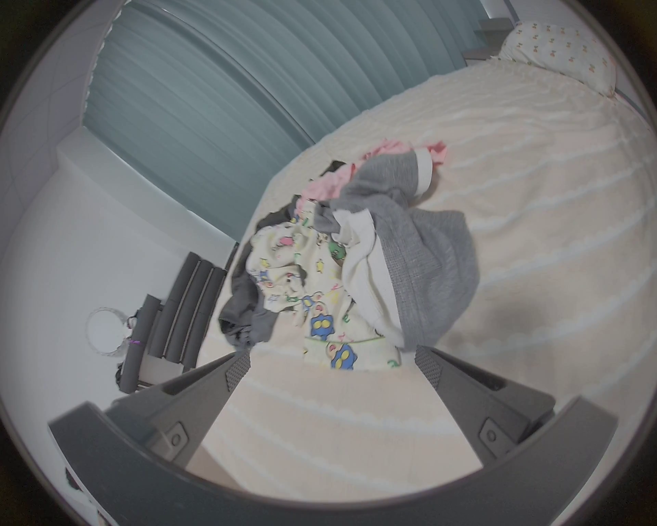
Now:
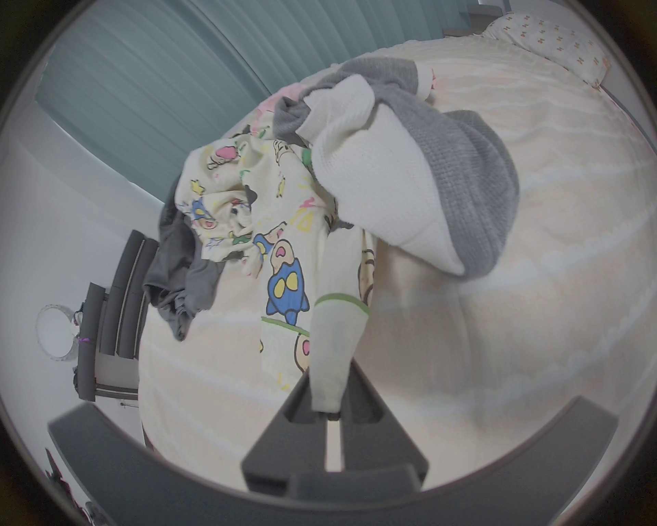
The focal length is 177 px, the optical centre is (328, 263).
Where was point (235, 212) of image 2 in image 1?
[289, 281]
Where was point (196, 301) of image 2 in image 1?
[259, 336]
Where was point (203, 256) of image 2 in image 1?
[265, 306]
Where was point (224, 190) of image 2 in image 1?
[282, 266]
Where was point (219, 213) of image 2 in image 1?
[278, 282]
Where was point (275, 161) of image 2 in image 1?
[314, 253]
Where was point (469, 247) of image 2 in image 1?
[412, 334]
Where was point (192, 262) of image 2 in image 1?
[256, 307]
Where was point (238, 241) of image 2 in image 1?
[290, 300]
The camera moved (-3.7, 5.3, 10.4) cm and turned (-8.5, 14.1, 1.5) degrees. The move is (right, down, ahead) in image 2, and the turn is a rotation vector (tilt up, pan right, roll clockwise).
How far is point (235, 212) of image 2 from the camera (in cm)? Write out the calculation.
Match in image 1: (289, 281)
Lens distortion: too large to triangulate
Estimated depth ~ 20.0 cm
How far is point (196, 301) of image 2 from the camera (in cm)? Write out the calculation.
Match in image 1: (259, 336)
Lens distortion: too large to triangulate
Estimated depth ~ 20.6 cm
